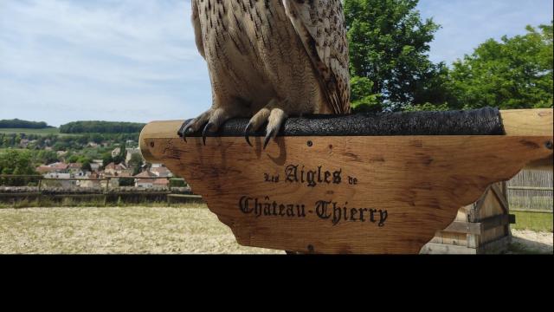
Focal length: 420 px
(1) Which is closest to the camera between the black leather perch wrap at (382,123) and the spot at pixel (239,22)? Tell me briefly.
Solution: Closer: the black leather perch wrap at (382,123)
(2) what depth is the wooden plank at (362,173) at
Tell me briefly.
Solution: About 0.754 meters from the camera.
(3) what is distance of the spot at pixel (371,182) to the camera
Tell me briefly.
Solution: Estimated at 0.749 meters.
(4) The spot at pixel (292,211): more than 0.3 meters from the lens or not? Reply YES or NO.
Solution: YES
(5) Tell me how far into the scene the spot at pixel (329,70) sits, measured from the camera. Tell me briefly.
Solution: It's 0.972 meters away.
(6) What is the direct line distance between the black leather perch wrap at (382,123) and the wooden plank at (362,173)? Tell me briefly.
Solution: About 0.099 meters.
